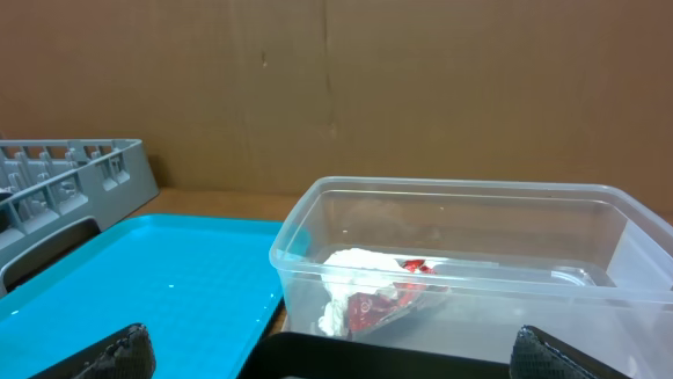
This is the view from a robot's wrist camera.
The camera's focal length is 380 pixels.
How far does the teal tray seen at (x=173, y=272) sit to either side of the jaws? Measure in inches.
left by 7.6 in

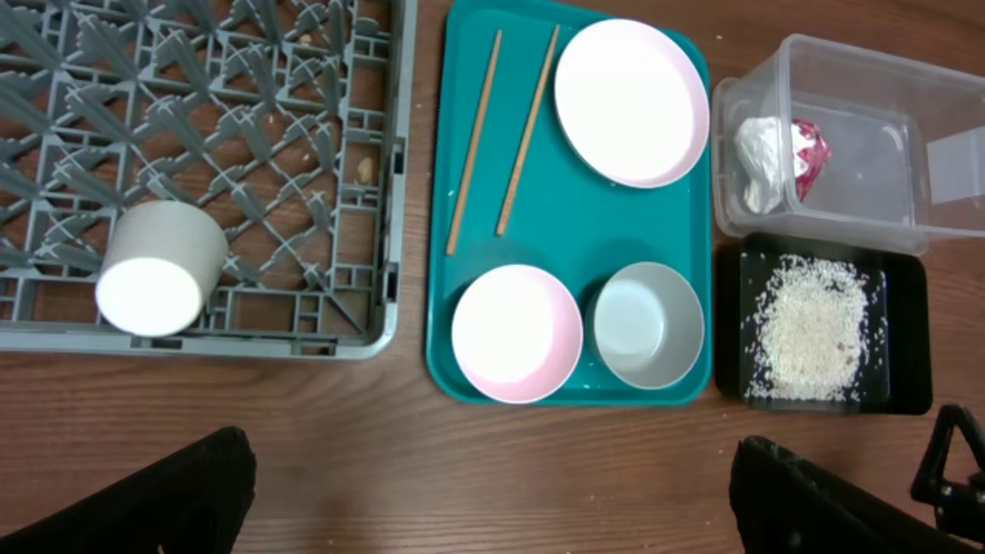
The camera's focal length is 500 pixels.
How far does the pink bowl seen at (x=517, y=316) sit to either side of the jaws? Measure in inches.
right by 0.8 in

